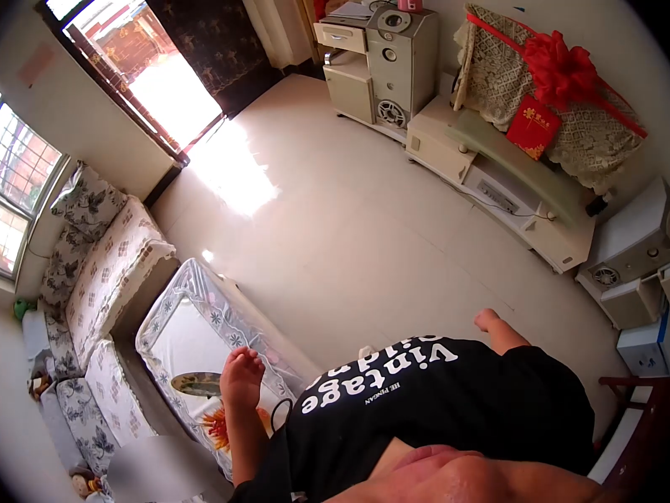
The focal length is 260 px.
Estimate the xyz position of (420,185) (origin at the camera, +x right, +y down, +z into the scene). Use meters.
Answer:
(0.536, -0.412, 1.513)

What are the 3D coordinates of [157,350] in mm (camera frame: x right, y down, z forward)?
(-912, 506, 1018)

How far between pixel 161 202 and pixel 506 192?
99.36 inches

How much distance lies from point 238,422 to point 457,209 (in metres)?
1.500

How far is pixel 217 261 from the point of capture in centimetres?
160.2

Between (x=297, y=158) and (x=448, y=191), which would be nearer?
(x=448, y=191)

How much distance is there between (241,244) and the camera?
63.92 inches

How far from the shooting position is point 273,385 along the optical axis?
2.952ft

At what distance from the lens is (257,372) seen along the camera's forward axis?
41.6 cm

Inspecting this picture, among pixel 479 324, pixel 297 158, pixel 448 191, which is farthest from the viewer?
pixel 297 158

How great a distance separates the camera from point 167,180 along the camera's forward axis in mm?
1812

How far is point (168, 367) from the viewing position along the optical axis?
99.3 cm

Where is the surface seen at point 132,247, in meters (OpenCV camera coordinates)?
(-1.293, -0.032, 1.268)

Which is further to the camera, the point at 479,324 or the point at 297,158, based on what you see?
the point at 297,158

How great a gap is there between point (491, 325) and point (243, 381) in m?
0.581

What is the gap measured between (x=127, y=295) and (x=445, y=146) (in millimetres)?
2142

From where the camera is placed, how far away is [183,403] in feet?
2.995

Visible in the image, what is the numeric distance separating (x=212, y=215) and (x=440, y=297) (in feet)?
5.077

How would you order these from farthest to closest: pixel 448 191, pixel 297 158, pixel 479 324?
1. pixel 297 158
2. pixel 448 191
3. pixel 479 324

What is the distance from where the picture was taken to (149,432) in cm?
85.3

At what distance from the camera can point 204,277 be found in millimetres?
1137

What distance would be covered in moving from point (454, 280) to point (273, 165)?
1520 millimetres
